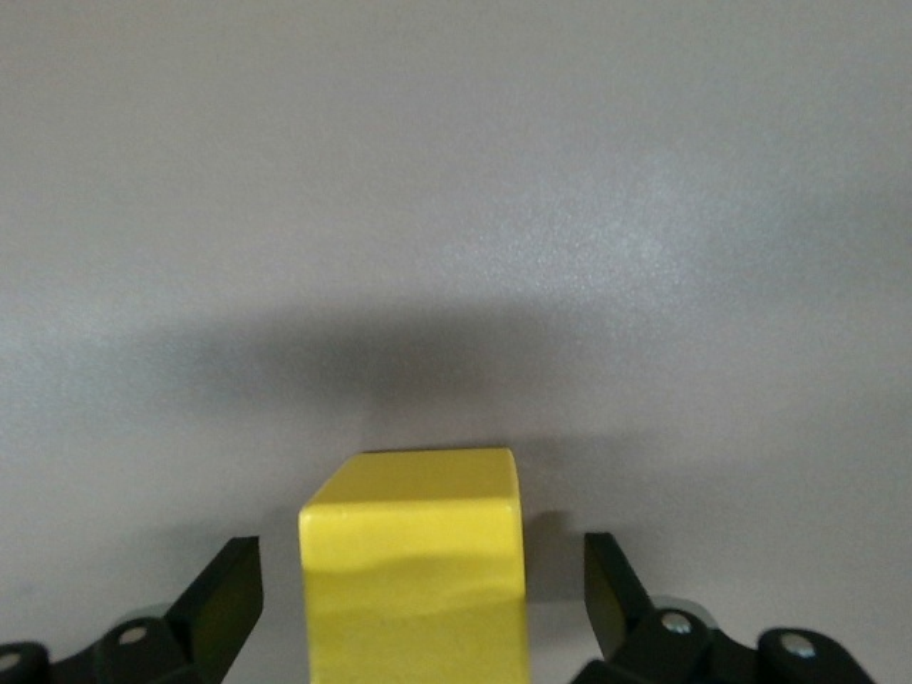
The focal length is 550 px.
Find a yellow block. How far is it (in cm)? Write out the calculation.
Position in the image: (413, 533)
Edge pixels: (304, 575), (522, 564)
Size in the image = sqrt((522 - 304)^2 + (575 - 564)^2) = 218 px
Actual size: about 5.0 cm
Depth = focal length * actual size / size in the image = 550 * 5.0 / 218 = 12.6 cm
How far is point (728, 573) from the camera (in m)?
0.160
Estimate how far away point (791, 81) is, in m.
0.152
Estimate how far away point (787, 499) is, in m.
0.158
